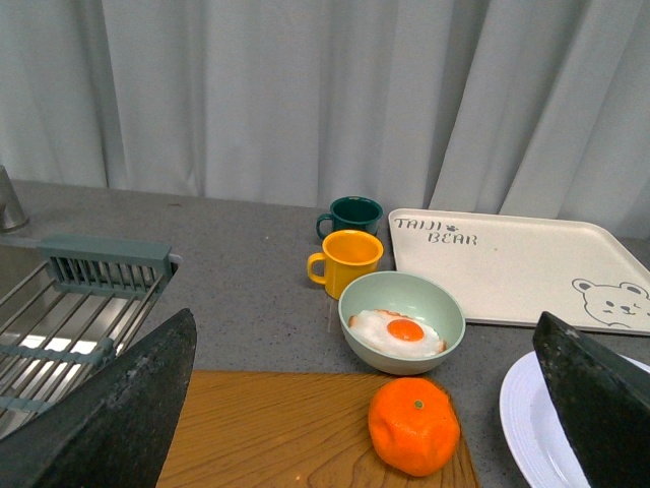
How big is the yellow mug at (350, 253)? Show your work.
Actual span: about 8.8 cm
Edge pixels: (324, 285), (367, 233)
Span in the image = sqrt((367 - 324)^2 + (285 - 233)^2) = 67 px
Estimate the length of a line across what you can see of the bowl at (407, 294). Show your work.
Actual span: about 13.0 cm
Edge pixels: (341, 323), (465, 323)
Span in the image = 465 - 341 = 124 px
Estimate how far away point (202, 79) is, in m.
0.635
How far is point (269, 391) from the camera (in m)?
0.388
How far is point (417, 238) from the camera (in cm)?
65.3
